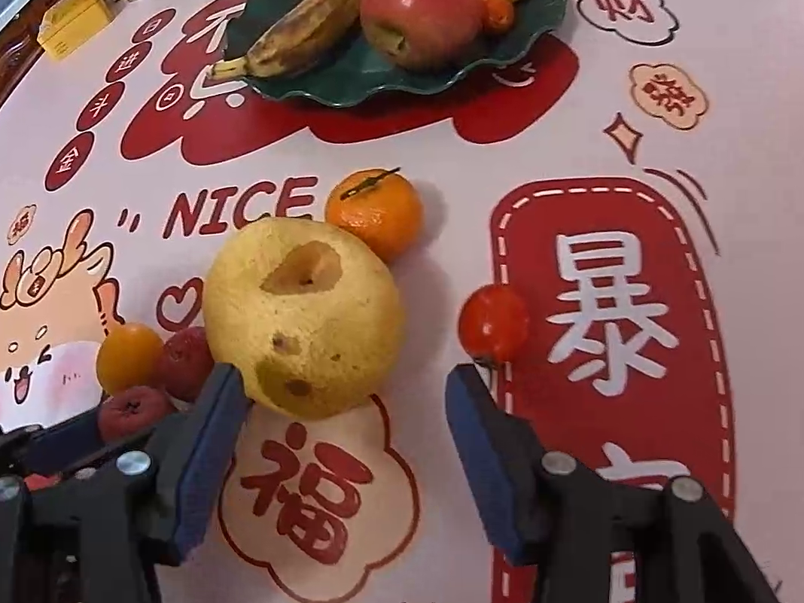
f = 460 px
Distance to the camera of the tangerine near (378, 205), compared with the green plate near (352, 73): closer.
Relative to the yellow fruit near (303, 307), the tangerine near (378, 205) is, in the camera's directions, 0.025 m right, 0.034 m up and 0.040 m forward.
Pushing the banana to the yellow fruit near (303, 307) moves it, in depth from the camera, closer
